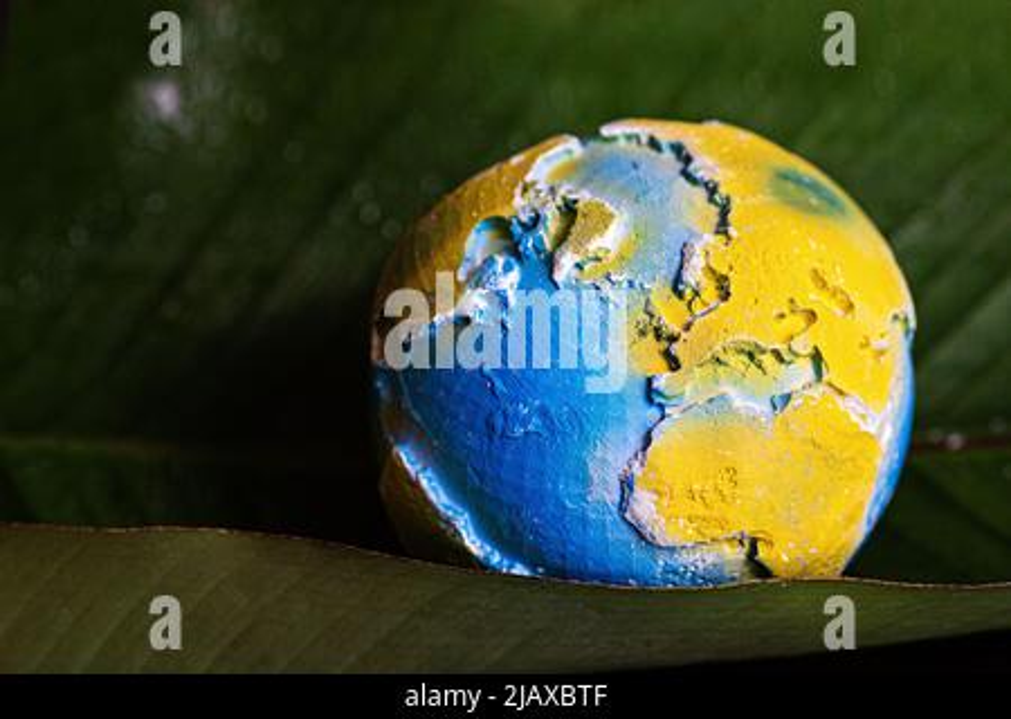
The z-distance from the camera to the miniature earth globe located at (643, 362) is 25.8 cm.
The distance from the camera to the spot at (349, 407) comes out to 32.3 cm.
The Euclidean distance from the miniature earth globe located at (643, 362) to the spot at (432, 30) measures 9.7 cm.
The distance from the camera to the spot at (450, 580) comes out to 23.4 cm.
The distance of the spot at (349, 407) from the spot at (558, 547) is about 6.6 cm.
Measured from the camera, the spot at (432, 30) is 33.9 cm away.
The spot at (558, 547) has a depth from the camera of 26.5 cm.
